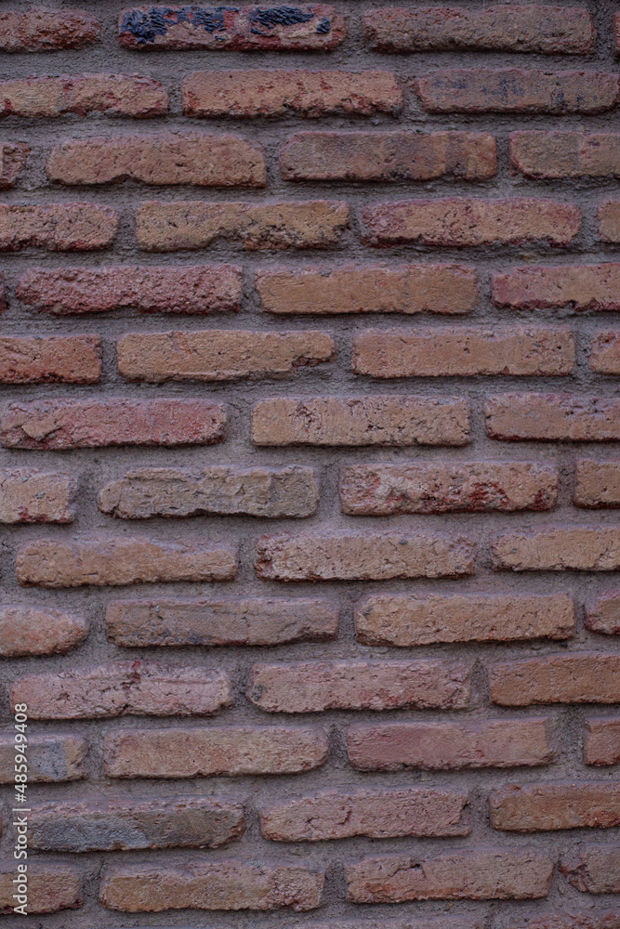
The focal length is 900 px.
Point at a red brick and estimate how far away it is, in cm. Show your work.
Position in the image: (482, 30)
Edges: (365, 28), (594, 30)
Size in pixels = sqrt((594 - 365)^2 + (30 - 28)^2) = 229 px
Physical size: about 22.8 cm
Depth = focal length * physical size / size in pixels = 900 * 22.8 / 229 = 89.6 cm
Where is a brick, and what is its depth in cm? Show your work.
Position in the image: (219, 621)
Edges: (106, 623), (336, 620)
Size in pixels = sqrt((336 - 106)^2 + (623 - 620)^2) = 230 px
Physical size: about 22.6 cm
Depth = focal length * physical size / size in pixels = 900 * 22.6 / 230 = 88.4 cm
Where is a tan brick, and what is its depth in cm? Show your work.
Position in the image: (370, 289)
Edges: (258, 292), (476, 289)
Size in pixels = sqrt((476 - 258)^2 + (292 - 289)^2) = 218 px
Physical size: about 21.5 cm
Depth = focal length * physical size / size in pixels = 900 * 21.5 / 218 = 88.8 cm
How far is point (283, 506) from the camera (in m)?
0.881
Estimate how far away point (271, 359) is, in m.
0.884
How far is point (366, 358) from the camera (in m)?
0.887
